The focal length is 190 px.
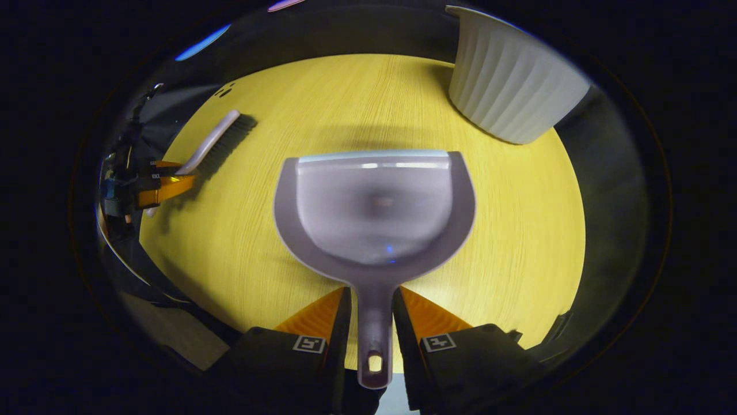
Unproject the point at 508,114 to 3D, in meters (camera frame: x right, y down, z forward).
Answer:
(0.173, -0.137, 0.148)

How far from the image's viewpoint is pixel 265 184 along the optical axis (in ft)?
0.674

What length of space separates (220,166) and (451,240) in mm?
343

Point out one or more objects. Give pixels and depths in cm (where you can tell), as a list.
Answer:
- bin (506, 87)
- dustpan (375, 207): 16.9 cm

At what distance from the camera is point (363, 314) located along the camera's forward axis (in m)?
0.111

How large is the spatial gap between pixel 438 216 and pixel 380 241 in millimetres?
60

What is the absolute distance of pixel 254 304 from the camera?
6.62 inches

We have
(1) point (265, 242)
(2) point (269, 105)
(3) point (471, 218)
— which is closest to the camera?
(3) point (471, 218)

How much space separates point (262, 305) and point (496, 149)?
38.4 centimetres

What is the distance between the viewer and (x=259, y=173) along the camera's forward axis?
0.690ft

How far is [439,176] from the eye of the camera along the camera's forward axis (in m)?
0.167

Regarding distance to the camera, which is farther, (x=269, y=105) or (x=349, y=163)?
(x=269, y=105)

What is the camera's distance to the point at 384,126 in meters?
0.216

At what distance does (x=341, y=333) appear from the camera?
8.2cm

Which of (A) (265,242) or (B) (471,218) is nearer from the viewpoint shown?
(B) (471,218)

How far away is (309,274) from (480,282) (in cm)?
18.3

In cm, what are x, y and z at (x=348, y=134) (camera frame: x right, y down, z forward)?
(-2.7, -11.2, 21.5)

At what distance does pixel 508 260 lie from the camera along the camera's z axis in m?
0.161
